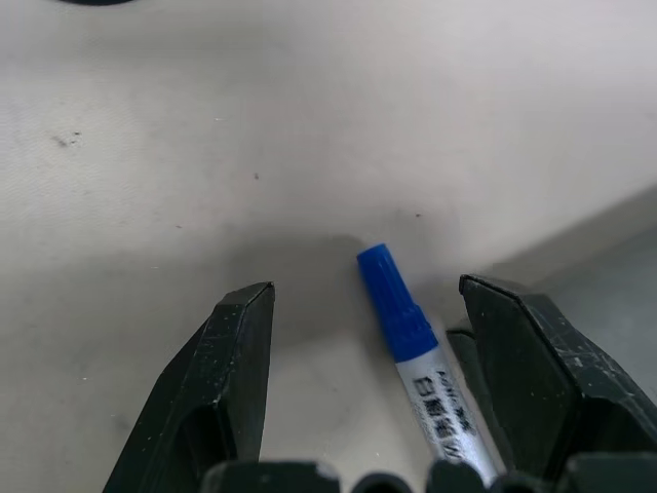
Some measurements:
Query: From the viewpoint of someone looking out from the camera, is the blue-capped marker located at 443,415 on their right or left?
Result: Right.
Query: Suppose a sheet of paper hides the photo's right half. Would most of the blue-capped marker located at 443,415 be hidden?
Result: Yes.
